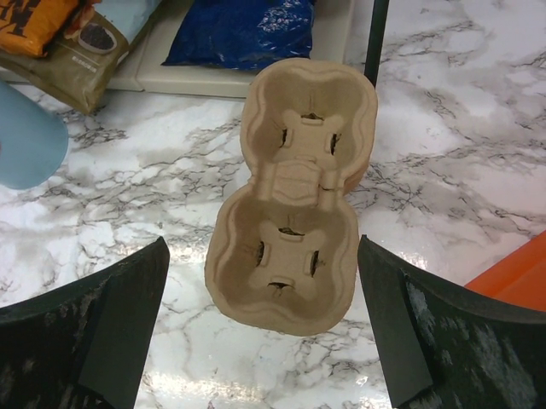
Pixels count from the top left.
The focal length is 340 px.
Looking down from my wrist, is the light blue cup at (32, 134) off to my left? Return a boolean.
true
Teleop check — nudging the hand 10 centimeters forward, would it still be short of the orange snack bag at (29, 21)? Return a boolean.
true
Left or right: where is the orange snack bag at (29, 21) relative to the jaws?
The answer is left.
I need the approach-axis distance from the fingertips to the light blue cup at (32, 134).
8.2 inches.
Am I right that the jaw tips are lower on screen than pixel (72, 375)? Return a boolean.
False.
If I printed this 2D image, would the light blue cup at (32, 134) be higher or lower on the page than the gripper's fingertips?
The light blue cup at (32, 134) is higher in the 2D image.
